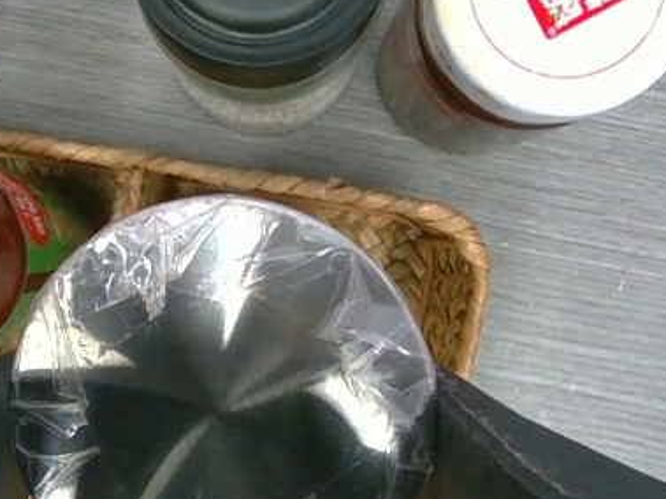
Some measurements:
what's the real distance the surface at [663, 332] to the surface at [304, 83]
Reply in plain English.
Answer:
Estimated: 17.1 cm.
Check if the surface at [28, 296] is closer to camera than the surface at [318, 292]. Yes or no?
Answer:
No.
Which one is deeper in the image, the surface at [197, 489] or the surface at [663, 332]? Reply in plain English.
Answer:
I'd go with the surface at [663, 332].
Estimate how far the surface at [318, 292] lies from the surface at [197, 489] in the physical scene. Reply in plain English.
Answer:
approx 3.7 cm
